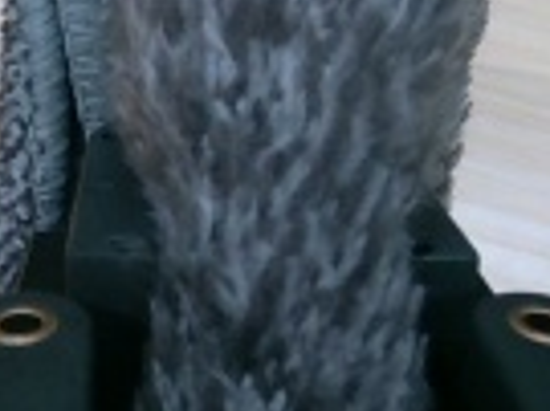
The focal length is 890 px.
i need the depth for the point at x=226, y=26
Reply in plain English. 3 inches, roughly.
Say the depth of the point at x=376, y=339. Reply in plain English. Looks like 3 inches.
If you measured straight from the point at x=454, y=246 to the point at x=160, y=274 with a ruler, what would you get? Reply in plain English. Approximately 1 inch.
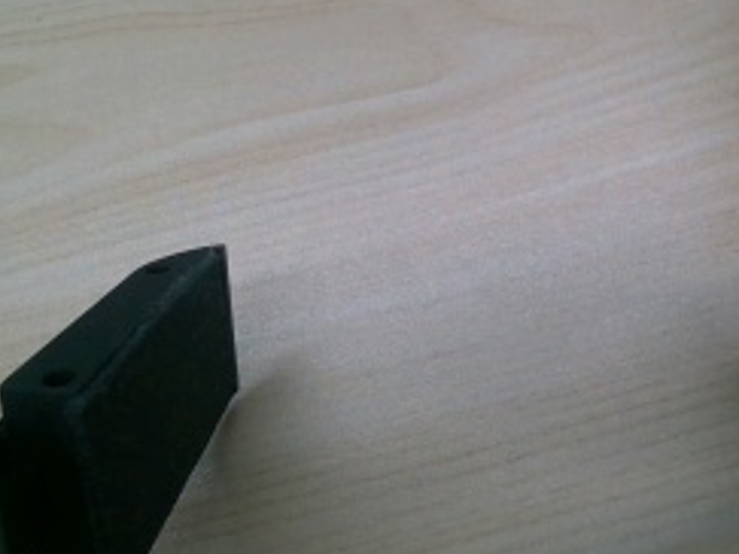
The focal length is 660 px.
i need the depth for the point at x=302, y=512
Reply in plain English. 4 inches, roughly.
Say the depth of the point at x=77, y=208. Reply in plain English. Looks like 5 inches.
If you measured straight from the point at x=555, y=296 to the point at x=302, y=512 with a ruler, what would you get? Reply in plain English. Approximately 2 inches.
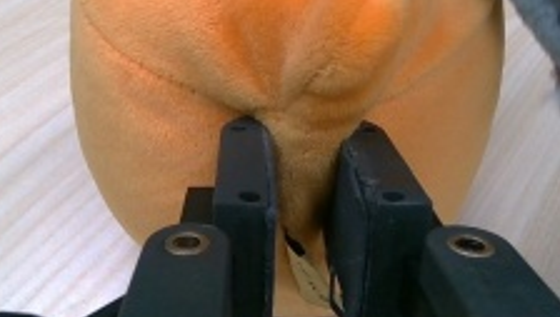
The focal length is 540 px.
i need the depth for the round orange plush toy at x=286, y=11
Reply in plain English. 3 inches, roughly.
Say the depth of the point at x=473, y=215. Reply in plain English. Looks like 8 inches.
